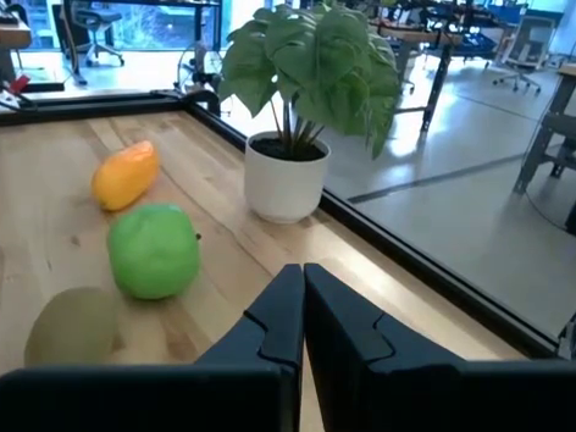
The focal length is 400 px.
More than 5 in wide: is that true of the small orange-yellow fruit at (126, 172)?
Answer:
No
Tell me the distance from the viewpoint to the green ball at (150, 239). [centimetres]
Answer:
Roughly 29.9 cm from the viewpoint.
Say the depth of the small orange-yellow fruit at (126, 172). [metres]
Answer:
Its depth is about 0.442 m.
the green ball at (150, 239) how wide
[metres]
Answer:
That'd be about 0.067 m.
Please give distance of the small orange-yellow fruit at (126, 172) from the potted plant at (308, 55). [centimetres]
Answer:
My estimate is 24.1 cm.
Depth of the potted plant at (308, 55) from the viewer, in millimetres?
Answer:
I'd say 320 mm.
